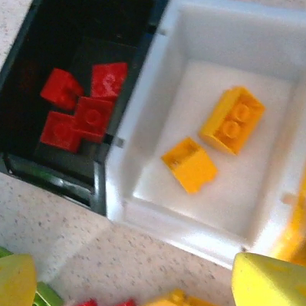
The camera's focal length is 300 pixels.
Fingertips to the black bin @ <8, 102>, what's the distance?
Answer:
It measures 0.216 metres.
